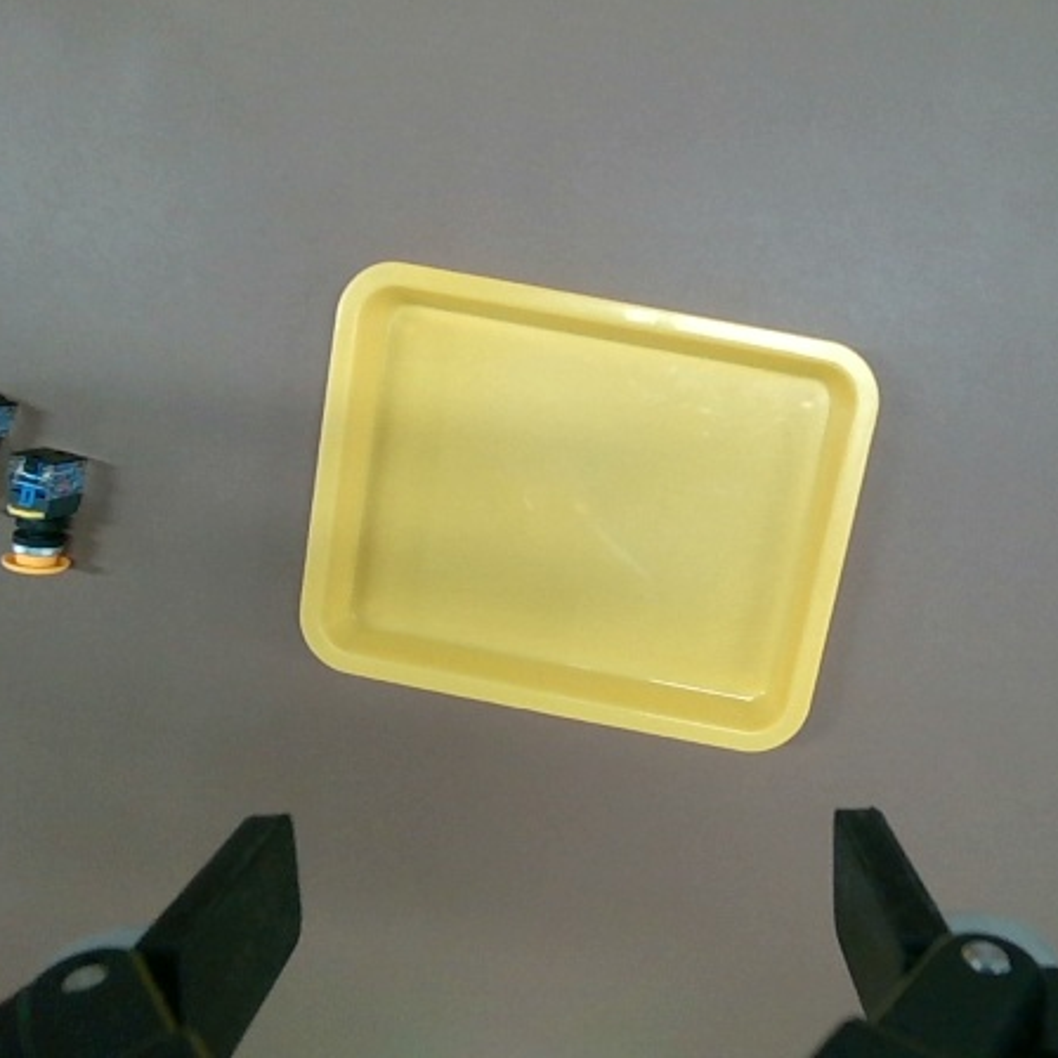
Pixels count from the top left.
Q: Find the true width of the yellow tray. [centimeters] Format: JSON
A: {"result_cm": 33.1}
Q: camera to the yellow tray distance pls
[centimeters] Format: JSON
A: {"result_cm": 59.2}
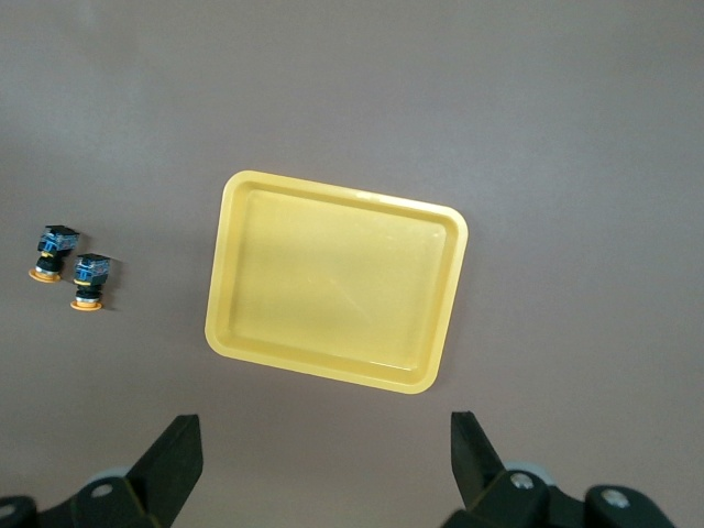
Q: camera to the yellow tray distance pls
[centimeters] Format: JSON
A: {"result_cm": 60.8}
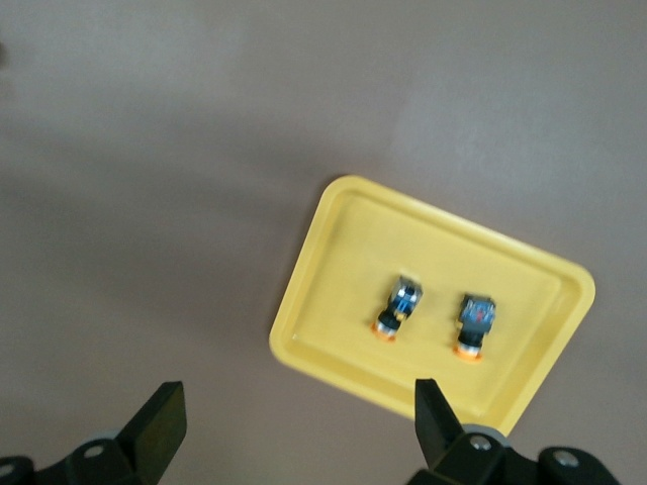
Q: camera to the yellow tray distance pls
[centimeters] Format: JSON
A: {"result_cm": 48.9}
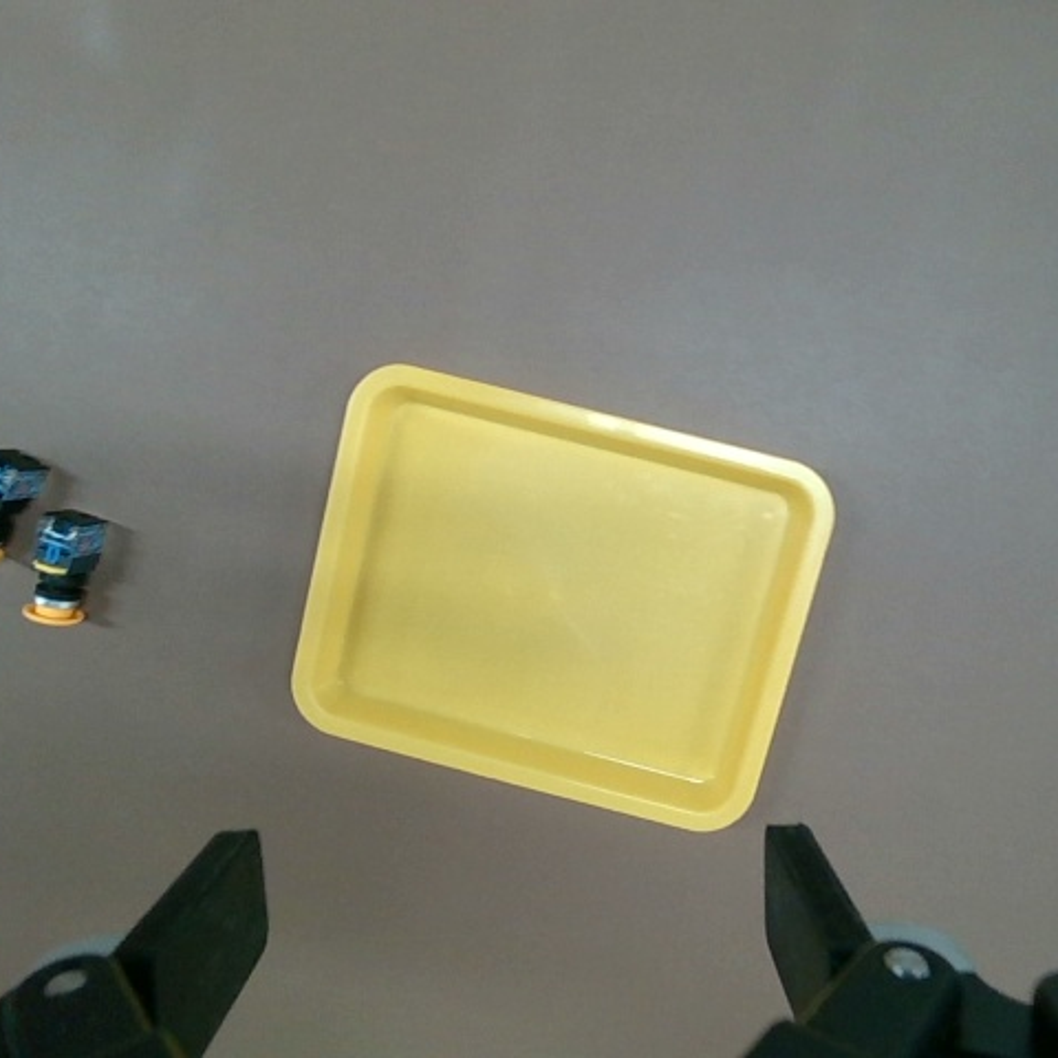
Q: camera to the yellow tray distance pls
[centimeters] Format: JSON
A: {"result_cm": 60.6}
